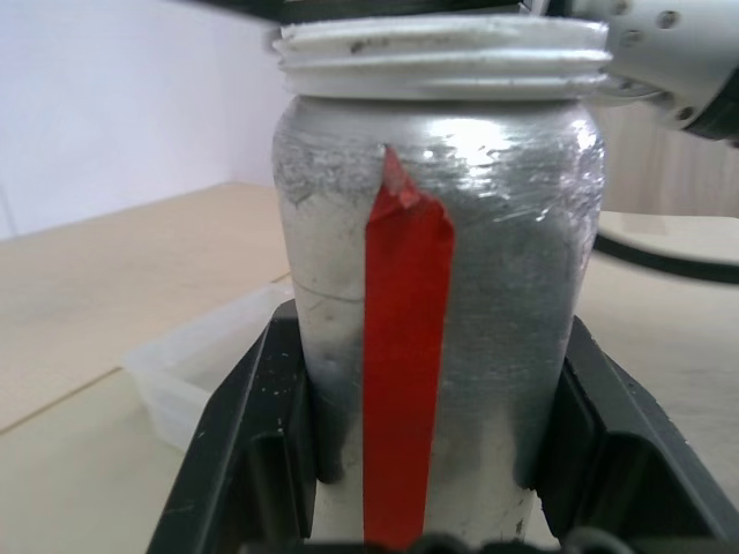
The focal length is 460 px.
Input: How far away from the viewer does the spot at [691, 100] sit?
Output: 17.9cm
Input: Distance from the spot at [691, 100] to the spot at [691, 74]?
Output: 1.2cm
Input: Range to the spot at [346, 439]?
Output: 6.8cm
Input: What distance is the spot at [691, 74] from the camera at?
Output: 17.1cm
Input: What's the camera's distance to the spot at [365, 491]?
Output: 6.6cm
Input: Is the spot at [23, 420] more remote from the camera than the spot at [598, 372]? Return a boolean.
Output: True
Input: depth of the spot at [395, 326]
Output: 5.7cm
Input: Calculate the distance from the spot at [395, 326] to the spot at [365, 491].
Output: 2.7cm
